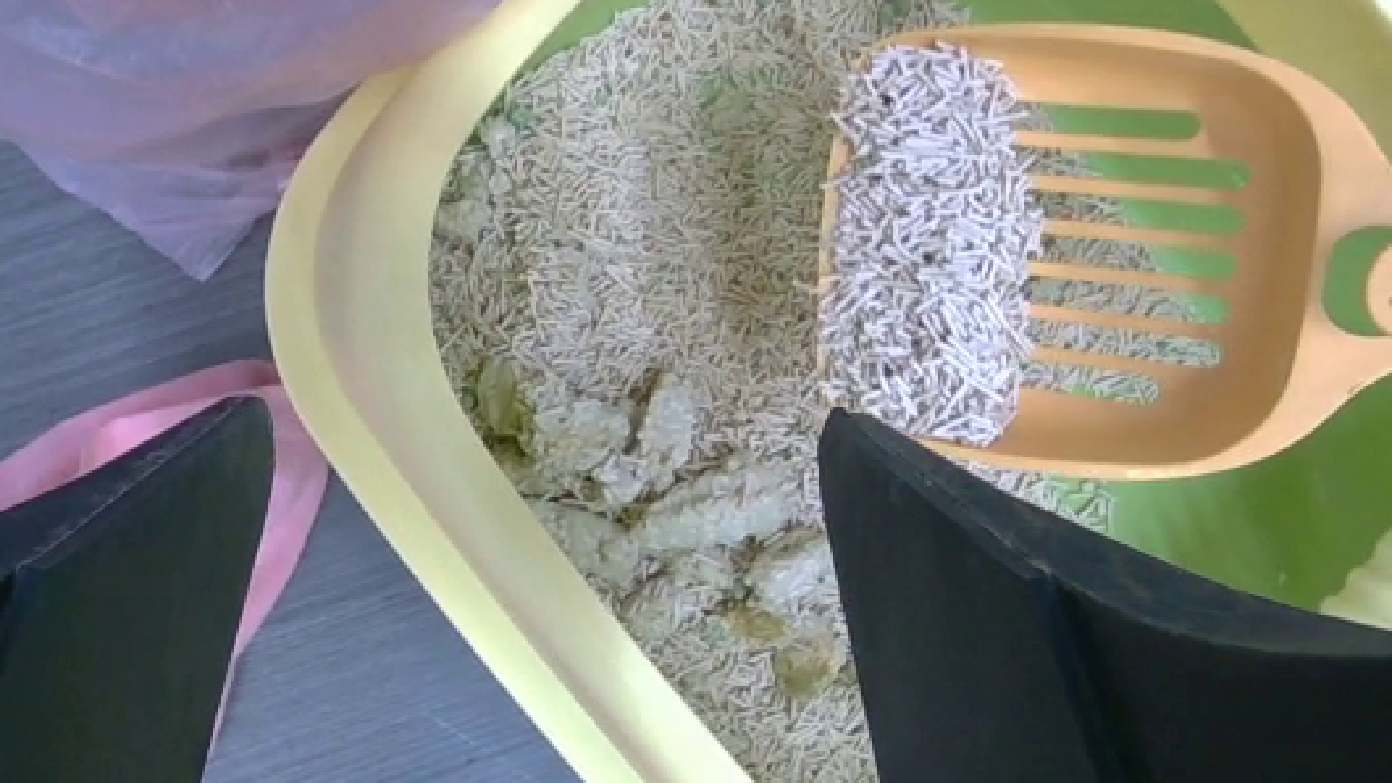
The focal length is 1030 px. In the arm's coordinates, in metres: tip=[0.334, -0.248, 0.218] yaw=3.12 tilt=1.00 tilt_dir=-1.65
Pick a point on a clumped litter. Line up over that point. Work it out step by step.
Clumped litter: at (623, 287)
Where the gripper would land: (496, 426)
Gap right in the image ≈ 0.040 m
Gap up in the image ≈ 0.044 m
Image right, in the arm's axes = (cos(yaw), sin(yaw)) = (cos(3.12), sin(3.12)) = (-1.000, 0.022)
Image up, in the arm's axes = (-sin(yaw), cos(yaw)) = (-0.022, -1.000)
Move = gap right × image right + gap up × image up = 0.040 × (-1.000, 0.022) + 0.044 × (-0.022, -1.000) = (-0.041, -0.043) m
Goal = tip + move = (0.334, -0.248) + (-0.041, -0.043) = (0.293, -0.291) m
Distance to move = √((-0.041)² + (-0.043)²) = 0.059 m
Lined up before moving (within 0.02 m)? 0.059 ≥ 0.02, so no
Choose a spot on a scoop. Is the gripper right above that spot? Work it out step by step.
Scoop: at (1235, 158)
Where the gripper would land: (496, 426)
Gap right in the image ≈ 0.168 m
Gap up in the image ≈ 0.064 m
Image right, in the arm's axes = (cos(yaw), sin(yaw)) = (cos(3.12), sin(3.12)) = (-1.000, 0.022)
Image up, in the arm's axes = (-sin(yaw), cos(yaw)) = (-0.022, -1.000)
Move = gap right × image right + gap up × image up = 0.168 × (-1.000, 0.022) + 0.064 × (-0.022, -1.000) = (-0.169, -0.060) m
Goal = tip + move = (0.334, -0.248) + (-0.169, -0.060) = (0.165, -0.308) m
Distance to move = √((-0.169)² + (-0.060)²) = 0.179 m
Lined up (within 0.02 m)? 0.179 ≥ 0.02, so no
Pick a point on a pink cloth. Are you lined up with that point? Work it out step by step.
Pink cloth: at (80, 445)
Where the gripper would land: (496, 426)
Gap right in the image ≈ -0.128 m
Gap up in the image ≈ -0.007 m
Image right, in the arm's axes = (cos(yaw), sin(yaw)) = (cos(3.12), sin(3.12)) = (-1.000, 0.022)
Image up, in the arm's axes = (-sin(yaw), cos(yaw)) = (-0.022, -1.000)
Move = gap right × image right + gap up × image up = -0.128 × (-1.000, 0.022) + (-0.007) × (-0.022, -1.000) = (0.128, 0.004) m
Goal = tip + move = (0.334, -0.248) + (0.128, 0.004) = (0.462, -0.244) m
Distance to move = √(0.128² + 0.004²) = 0.128 m
Lined up (within 0.02 m)? 0.128 ≥ 0.02, so no
